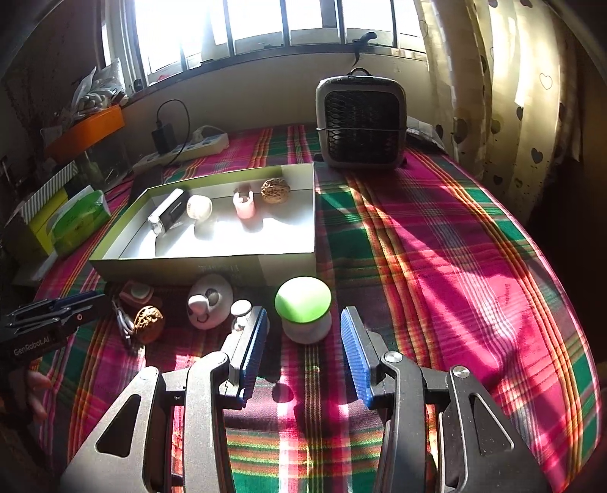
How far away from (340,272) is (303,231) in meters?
0.060

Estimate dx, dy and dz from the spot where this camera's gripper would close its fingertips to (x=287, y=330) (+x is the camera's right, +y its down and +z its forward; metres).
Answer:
(-0.010, 0.011, 0.011)

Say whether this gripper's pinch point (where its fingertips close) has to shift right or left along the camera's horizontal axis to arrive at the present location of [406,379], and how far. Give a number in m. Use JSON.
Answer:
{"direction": "right", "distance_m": 0.034}

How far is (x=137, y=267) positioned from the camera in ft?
0.564

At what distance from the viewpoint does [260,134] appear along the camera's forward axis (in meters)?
0.502

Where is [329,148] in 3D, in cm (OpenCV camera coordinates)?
(3.6, -14.1, 28.8)

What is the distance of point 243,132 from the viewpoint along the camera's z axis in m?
0.529

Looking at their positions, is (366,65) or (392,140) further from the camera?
(366,65)

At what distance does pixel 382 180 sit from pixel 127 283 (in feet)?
1.039

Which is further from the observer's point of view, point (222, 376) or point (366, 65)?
point (366, 65)

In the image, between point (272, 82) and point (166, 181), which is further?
point (272, 82)

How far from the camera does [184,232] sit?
24.4cm

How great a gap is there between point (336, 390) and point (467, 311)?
114mm

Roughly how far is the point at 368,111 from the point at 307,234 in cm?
17.7

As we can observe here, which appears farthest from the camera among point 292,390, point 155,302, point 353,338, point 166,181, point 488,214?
point 166,181

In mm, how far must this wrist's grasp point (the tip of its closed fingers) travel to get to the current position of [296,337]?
18

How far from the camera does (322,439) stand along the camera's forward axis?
10.0 cm

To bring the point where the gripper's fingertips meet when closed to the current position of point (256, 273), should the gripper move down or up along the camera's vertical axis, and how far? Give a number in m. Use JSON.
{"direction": "up", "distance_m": 0.023}

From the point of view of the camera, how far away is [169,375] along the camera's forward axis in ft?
0.230

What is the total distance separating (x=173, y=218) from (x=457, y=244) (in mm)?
314

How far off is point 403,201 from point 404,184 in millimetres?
45

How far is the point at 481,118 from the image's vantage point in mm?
287

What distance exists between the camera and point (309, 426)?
106mm

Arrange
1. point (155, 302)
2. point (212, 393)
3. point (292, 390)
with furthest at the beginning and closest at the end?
point (155, 302) > point (292, 390) > point (212, 393)

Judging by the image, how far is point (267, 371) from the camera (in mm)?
133

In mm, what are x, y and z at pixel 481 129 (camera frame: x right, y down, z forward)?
(349, -244, 306)

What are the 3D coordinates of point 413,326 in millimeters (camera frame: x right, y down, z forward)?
(77, 50, 143)
